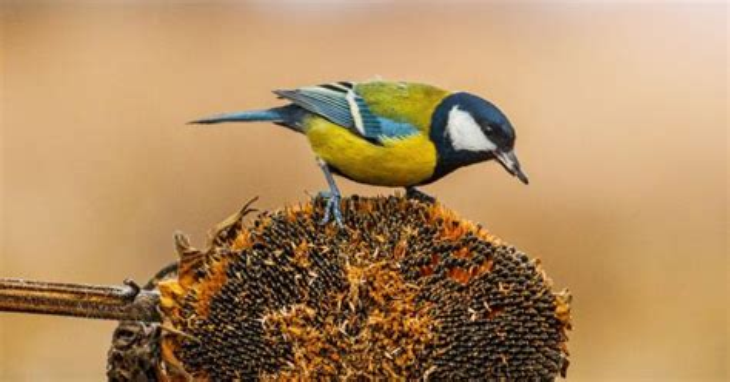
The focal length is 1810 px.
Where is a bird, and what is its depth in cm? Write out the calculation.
Position in the image: (390, 133)
Edges: (193, 120), (513, 142)
Apparent size = √((513 − 193)² + (142 − 120)²) = 321 px
Physical size ≈ 12.8 cm
Distance = focal length × physical size ÷ apparent size = 1810 × 12.8 ÷ 321 = 72.2 cm
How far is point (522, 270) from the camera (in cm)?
68.8
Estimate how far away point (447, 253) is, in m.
0.683
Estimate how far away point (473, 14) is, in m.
0.989
